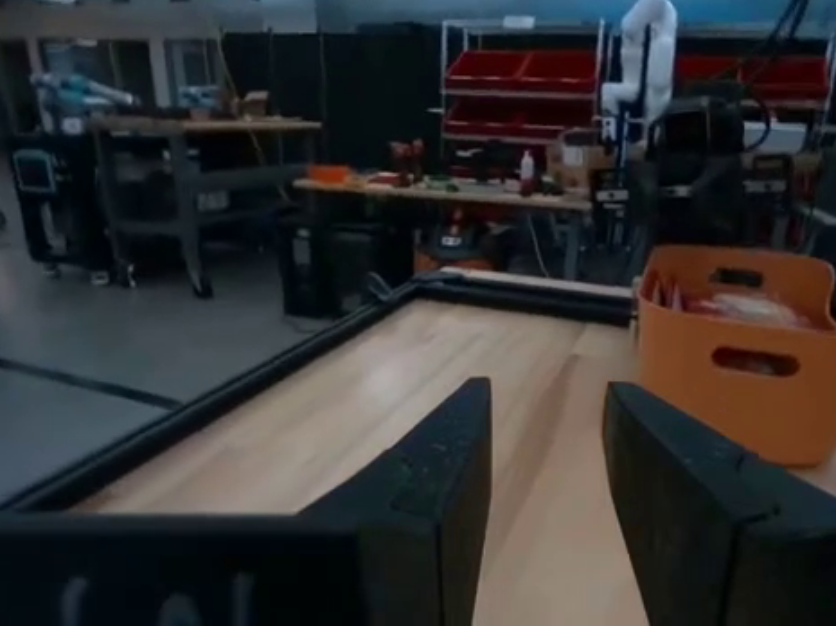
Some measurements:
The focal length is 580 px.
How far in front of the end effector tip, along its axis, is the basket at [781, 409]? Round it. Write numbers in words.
eleven inches

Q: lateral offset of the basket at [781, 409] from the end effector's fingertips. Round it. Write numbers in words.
eight inches right

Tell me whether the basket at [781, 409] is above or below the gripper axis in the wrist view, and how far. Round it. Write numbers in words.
seven inches down

